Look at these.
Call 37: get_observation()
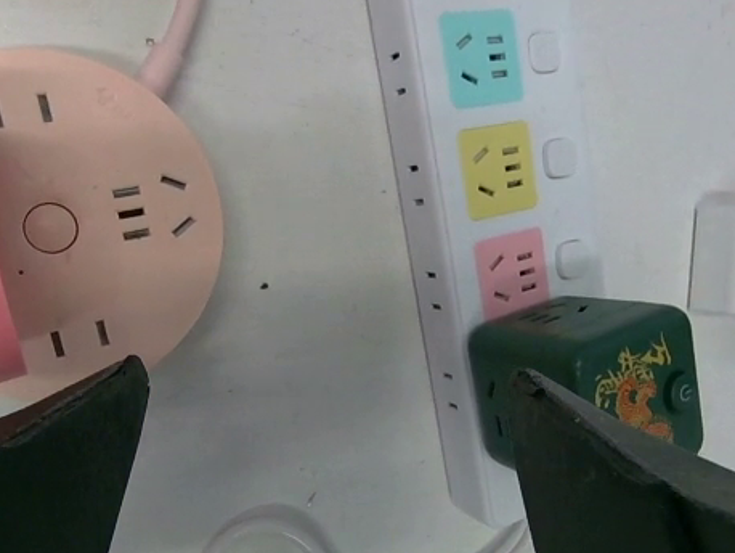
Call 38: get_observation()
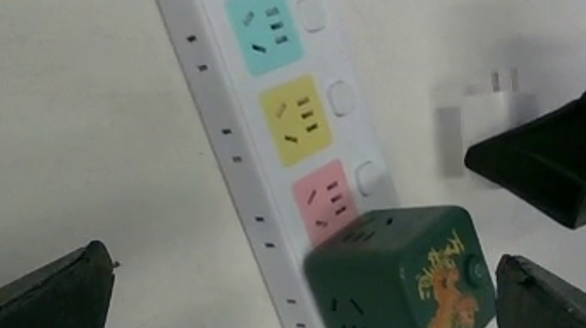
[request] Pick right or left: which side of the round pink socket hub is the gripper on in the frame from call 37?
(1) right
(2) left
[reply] (1) right
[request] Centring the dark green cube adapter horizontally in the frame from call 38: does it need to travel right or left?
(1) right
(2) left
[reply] (2) left
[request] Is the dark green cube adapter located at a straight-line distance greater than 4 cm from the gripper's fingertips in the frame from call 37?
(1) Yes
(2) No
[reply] (1) Yes
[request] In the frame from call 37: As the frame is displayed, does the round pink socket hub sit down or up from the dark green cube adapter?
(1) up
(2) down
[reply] (1) up
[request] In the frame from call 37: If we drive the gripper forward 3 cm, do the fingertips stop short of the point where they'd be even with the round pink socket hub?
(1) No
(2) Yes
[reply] (2) Yes
